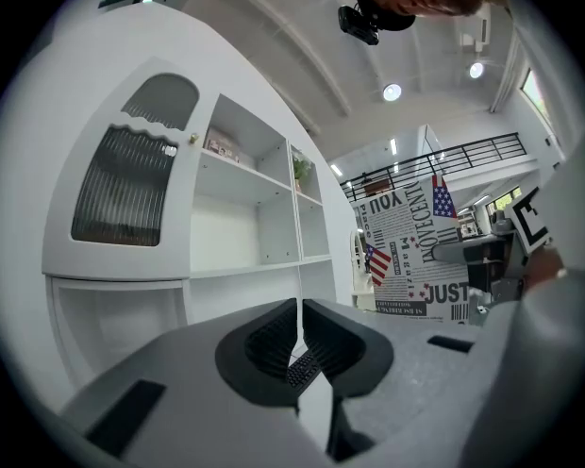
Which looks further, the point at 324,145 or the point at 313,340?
the point at 324,145

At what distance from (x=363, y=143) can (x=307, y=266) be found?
589.1 centimetres

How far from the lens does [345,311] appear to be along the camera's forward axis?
0.08m

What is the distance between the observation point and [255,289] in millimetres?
638

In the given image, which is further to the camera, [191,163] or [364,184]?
[364,184]

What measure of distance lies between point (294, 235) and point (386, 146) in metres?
6.71

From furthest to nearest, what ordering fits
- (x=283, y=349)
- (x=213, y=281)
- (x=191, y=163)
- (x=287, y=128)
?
(x=287, y=128) > (x=213, y=281) > (x=191, y=163) > (x=283, y=349)

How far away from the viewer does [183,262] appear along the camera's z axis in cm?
24.2

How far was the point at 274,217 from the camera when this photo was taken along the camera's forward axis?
65.6 cm

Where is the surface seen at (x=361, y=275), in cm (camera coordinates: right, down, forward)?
(99.9, 61.3, 189.2)

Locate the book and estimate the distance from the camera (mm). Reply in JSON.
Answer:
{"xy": [417, 252], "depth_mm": 186}

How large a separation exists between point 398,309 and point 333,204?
163.7 centimetres

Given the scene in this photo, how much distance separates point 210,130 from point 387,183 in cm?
505.4

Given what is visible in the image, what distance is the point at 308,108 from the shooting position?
410.4cm

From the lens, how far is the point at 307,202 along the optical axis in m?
0.75

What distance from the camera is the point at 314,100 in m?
3.86

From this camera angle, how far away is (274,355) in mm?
75

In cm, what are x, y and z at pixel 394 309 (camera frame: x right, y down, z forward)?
(18.5, 13.8, 20.7)
